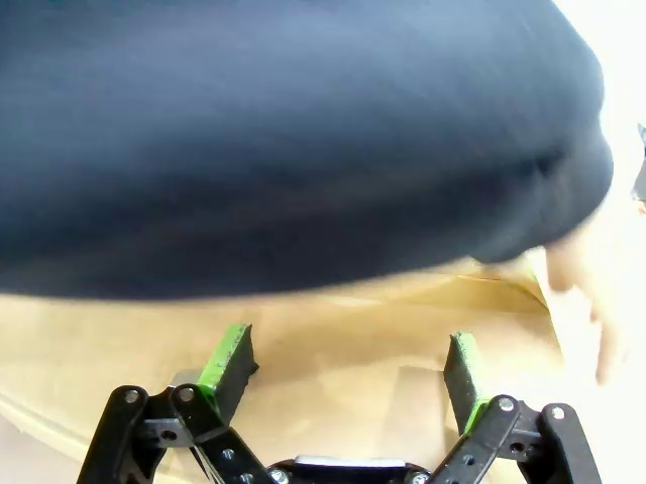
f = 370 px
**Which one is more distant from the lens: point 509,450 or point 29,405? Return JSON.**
{"answer": "point 29,405"}

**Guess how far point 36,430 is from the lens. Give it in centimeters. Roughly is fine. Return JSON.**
{"answer_cm": 19}

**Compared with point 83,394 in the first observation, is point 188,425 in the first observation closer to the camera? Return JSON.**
{"answer": true}

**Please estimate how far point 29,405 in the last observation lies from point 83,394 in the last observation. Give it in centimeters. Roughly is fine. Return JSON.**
{"answer_cm": 6}

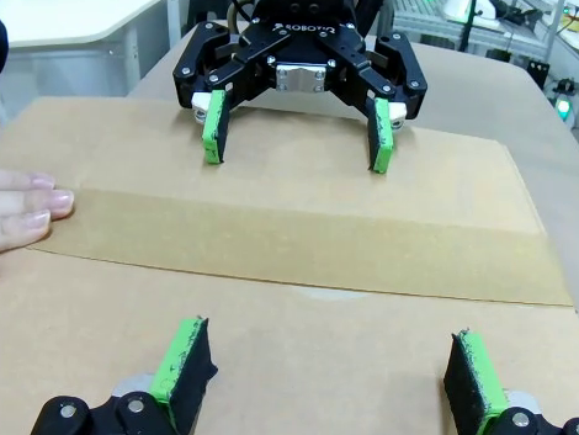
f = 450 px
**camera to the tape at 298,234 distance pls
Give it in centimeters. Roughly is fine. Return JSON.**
{"answer_cm": 20}

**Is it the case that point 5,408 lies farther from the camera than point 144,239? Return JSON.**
{"answer": false}

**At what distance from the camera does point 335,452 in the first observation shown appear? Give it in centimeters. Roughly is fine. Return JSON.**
{"answer_cm": 22}

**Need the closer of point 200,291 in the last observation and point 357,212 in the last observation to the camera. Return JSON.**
{"answer": "point 200,291 in the last observation"}

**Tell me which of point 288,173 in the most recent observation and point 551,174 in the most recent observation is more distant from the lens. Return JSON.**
{"answer": "point 551,174 in the most recent observation"}

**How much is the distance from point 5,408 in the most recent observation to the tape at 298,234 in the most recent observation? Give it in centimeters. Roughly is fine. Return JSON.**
{"answer_cm": 14}

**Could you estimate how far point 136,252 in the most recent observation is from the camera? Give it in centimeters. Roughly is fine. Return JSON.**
{"answer_cm": 19}

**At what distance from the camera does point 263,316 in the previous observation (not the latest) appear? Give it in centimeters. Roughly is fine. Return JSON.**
{"answer_cm": 30}

